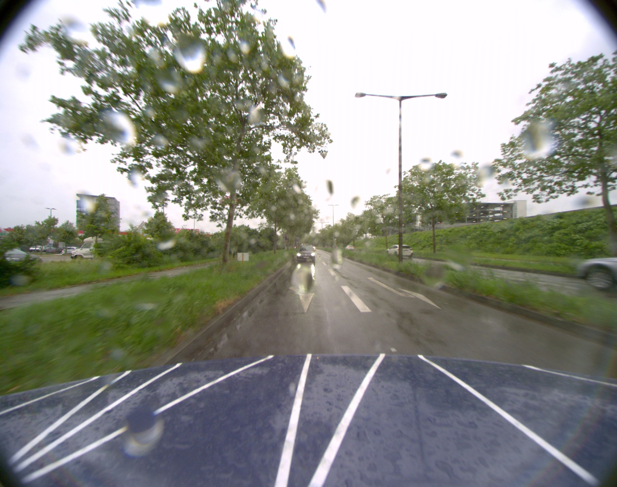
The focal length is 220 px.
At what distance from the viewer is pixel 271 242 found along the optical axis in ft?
196

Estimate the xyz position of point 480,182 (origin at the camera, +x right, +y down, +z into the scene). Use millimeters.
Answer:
(16891, -6240, 21400)

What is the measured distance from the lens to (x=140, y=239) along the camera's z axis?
14340mm

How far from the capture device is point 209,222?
11732mm

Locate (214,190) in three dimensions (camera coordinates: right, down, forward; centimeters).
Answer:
(-280, -164, 637)

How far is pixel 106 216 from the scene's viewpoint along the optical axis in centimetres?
1902

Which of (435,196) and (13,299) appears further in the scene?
(435,196)

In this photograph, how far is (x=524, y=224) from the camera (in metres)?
32.1

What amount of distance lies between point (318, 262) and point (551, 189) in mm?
16013

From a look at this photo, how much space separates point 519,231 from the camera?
30.8 meters

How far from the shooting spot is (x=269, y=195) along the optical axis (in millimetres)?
20304

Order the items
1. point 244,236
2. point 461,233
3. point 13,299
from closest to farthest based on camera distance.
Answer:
point 13,299, point 244,236, point 461,233

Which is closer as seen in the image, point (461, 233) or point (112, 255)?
point (112, 255)

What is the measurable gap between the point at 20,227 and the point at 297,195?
6238cm

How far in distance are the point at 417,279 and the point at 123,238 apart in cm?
1717

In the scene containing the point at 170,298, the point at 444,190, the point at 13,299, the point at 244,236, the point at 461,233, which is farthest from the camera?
the point at 461,233

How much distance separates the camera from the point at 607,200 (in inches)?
412

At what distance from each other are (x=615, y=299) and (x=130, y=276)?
19.7 m

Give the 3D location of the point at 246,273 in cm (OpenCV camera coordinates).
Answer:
(-241, 105, 820)

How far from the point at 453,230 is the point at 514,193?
38591mm

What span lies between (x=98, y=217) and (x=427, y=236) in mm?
60740

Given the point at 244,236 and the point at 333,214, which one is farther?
the point at 333,214

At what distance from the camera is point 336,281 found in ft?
31.9
